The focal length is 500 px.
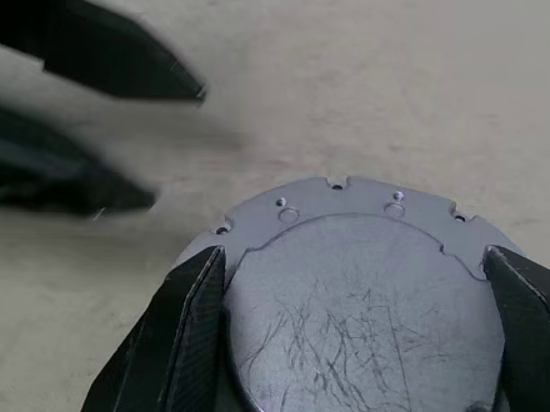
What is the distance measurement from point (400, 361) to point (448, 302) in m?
0.017

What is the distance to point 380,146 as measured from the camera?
164mm

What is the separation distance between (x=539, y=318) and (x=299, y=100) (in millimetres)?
120

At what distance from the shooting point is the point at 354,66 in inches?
7.57

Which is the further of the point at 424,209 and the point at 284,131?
the point at 284,131

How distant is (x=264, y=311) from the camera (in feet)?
0.320

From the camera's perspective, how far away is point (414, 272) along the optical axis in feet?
0.333

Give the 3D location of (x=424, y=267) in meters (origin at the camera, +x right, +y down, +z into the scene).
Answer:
(0.031, 0.013, 0.102)

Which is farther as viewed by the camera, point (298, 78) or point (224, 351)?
point (298, 78)

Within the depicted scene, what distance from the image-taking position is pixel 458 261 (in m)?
0.104

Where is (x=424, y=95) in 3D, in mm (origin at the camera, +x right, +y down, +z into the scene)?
(56, -41, 180)

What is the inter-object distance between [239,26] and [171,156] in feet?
0.270

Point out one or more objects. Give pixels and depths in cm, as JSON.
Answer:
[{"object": "motor housing", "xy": [359, 337], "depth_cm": 9.3}]

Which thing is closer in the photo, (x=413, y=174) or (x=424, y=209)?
(x=424, y=209)

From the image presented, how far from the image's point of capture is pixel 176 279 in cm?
9.2

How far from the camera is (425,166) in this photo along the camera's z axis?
15.8 cm

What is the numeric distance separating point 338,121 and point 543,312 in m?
0.107

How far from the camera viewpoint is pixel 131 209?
4.65 inches
